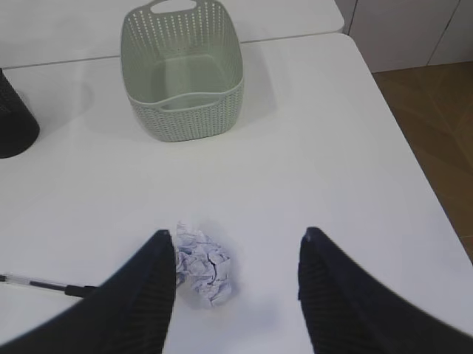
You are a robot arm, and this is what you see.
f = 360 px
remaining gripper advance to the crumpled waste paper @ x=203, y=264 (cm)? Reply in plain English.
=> Roughly 19.2 centimeters ahead of the tips.
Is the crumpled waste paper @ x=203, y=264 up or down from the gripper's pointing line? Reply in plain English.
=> Move down.
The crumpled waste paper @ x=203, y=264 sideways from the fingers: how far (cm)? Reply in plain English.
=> Roughly 2.8 centimeters to the left.
